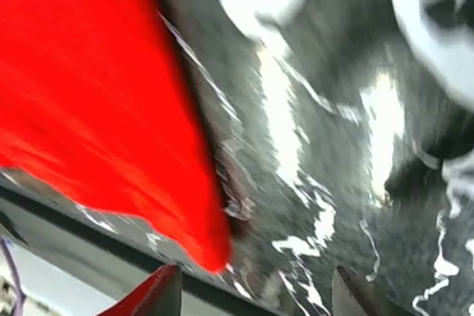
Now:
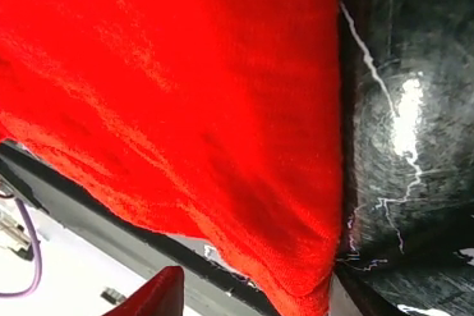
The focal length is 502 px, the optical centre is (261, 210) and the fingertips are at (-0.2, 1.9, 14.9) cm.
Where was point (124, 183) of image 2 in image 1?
[76, 171]
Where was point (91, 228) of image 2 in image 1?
[65, 252]
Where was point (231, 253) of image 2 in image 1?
[158, 220]
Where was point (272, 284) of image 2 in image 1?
[183, 234]
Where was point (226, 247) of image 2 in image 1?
[153, 215]
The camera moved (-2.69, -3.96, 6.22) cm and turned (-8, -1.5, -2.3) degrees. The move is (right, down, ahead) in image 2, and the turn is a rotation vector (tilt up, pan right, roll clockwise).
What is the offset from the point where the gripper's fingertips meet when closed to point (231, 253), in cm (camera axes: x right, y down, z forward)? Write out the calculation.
Match in image 1: (158, 220)
Lens distortion: small
With the camera's turn undone = (158, 220) rotated by (8, 1.5, 2.3) degrees = (172, 146)
Parallax in y = 146 - 253 = -107 px
Pixels from centre = 146 - 210 = -64 px
Depth = (focal length * move down - pixels from centre * move ahead) / parallax = (502 * (-3.96) - (-64) * 6.22) / (-107) = (-1987.92 - (-398.08)) / (-107) = -1589.84 / (-107) = 14.9 cm
Right of the camera = (x - centre x) * depth / focal length = (231 - 261) * 14.9 / 502 = -0.9 cm
Down from the camera = (y - centre y) * depth / focal length = (253 - 210) * 14.9 / 502 = 1.3 cm
From the fingertips = (right, down, depth) - fingertips = (-0.9, 1.3, 14.9) - (-0.2, 1.9, 14.9) = (-0.7, -0.6, 0.0) cm
Would closing now pinch that exact spot? yes
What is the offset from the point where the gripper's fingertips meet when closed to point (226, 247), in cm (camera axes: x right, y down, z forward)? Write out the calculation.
Match in image 1: (153, 215)
Lens distortion: small
With the camera's turn undone = (153, 215) rotated by (8, 1.5, 2.3) degrees = (167, 141)
Parallax in y = 141 - 247 = -106 px
Pixels from centre = 141 - 210 = -69 px
Depth = (focal length * move down - pixels from centre * move ahead) / parallax = (502 * (-3.96) - (-69) * 6.22) / (-106) = (-1987.92 - (-429.18)) / (-106) = -1558.74 / (-106) = 14.7 cm
Right of the camera = (x - centre x) * depth / focal length = (226 - 261) * 14.7 / 502 = -1.0 cm
Down from the camera = (y - centre y) * depth / focal length = (247 - 210) * 14.7 / 502 = 1.1 cm
From the fingertips = (right, down, depth) - fingertips = (-1.0, 1.1, 14.7) - (-0.2, 1.9, 14.9) = (-0.8, -0.8, -0.2) cm
Would closing now pinch that exact spot? maybe
